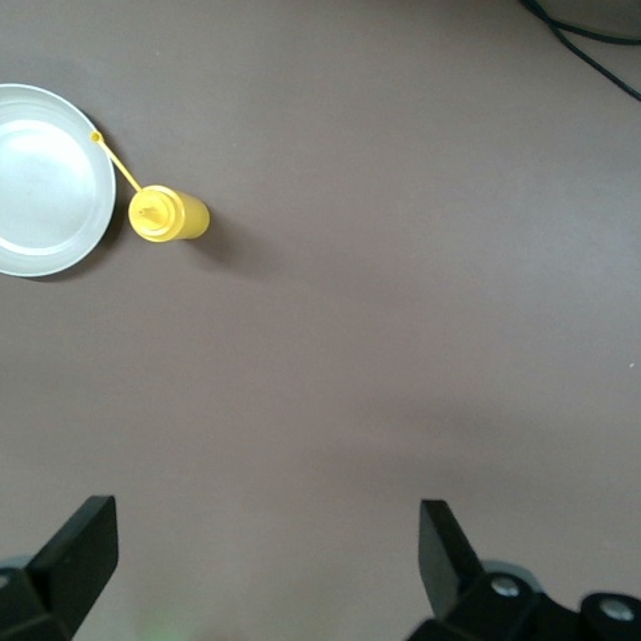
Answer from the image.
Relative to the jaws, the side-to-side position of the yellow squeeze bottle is 10 cm left.
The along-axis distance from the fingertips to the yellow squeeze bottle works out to 29 cm.
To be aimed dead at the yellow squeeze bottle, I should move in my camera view up.
